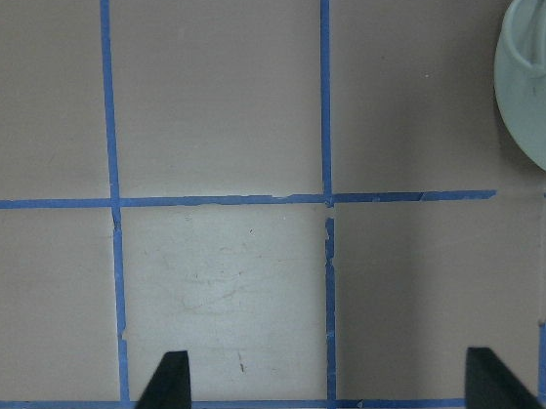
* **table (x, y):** (331, 391)
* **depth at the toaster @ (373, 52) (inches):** Can't see any toaster.
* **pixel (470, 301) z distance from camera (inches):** 20
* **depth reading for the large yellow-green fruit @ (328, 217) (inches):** Can't see any large yellow-green fruit.
